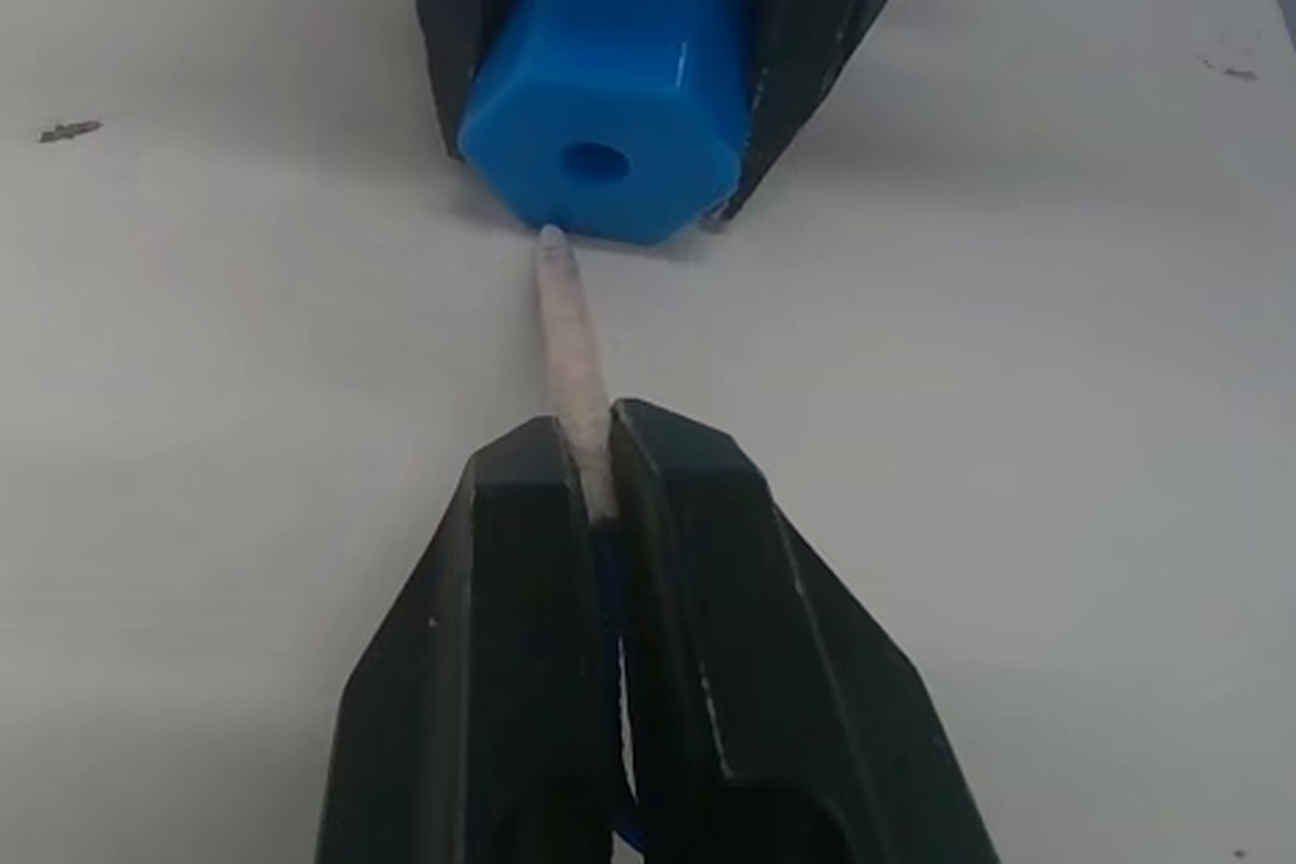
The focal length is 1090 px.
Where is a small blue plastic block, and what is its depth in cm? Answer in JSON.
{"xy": [606, 125], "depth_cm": 10.4}
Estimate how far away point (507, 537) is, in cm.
7.0
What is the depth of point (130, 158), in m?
0.12
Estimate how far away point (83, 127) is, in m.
0.13
